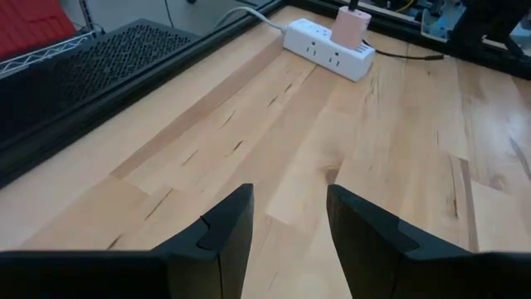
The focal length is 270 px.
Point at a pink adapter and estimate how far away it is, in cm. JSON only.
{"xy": [353, 29], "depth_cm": 35.9}
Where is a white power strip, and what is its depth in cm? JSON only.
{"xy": [328, 45], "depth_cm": 38.7}
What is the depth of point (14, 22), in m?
0.826
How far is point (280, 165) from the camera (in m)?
0.264
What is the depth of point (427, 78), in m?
0.441
